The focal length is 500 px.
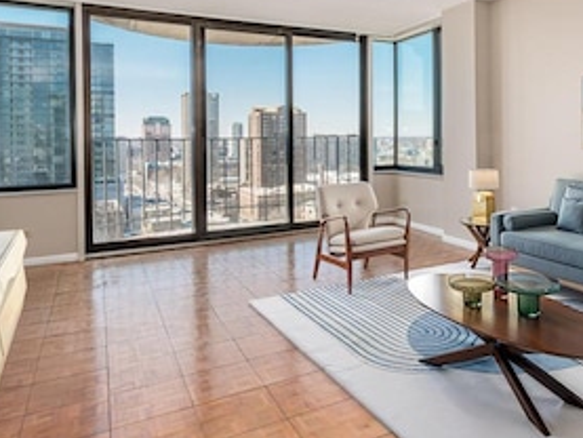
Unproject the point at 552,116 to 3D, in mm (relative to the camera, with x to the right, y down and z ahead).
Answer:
(2633, -1021, 4572)

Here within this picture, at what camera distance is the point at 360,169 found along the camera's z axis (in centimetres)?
726

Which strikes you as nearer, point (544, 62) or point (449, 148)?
point (544, 62)

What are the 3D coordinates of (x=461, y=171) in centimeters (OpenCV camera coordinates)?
(205, -57, 570)

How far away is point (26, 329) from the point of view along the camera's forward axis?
4134mm

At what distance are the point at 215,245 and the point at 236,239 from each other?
1.14 feet

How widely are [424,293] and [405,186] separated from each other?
4.36 metres

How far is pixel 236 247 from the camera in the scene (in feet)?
20.8

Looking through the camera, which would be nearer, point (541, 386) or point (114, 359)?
point (541, 386)

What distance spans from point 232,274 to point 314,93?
9.62 feet

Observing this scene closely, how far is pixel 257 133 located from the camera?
22.1 feet

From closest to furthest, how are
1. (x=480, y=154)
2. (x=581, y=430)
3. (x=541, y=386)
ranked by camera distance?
(x=581, y=430)
(x=541, y=386)
(x=480, y=154)

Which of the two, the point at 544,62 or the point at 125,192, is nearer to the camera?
the point at 544,62

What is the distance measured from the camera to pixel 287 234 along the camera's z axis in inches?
273

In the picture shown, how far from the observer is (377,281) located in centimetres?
460

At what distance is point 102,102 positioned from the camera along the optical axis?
239 inches

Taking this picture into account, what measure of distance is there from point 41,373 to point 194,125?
3.58 m

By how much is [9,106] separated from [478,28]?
16.4 feet

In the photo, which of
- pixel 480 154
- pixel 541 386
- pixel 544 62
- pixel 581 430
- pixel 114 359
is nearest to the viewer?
pixel 581 430

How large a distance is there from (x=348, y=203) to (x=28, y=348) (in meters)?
2.65

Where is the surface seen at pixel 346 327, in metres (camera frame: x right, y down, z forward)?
(0.42, 0.72, 3.59)

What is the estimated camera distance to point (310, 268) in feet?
17.1

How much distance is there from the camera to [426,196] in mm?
6596
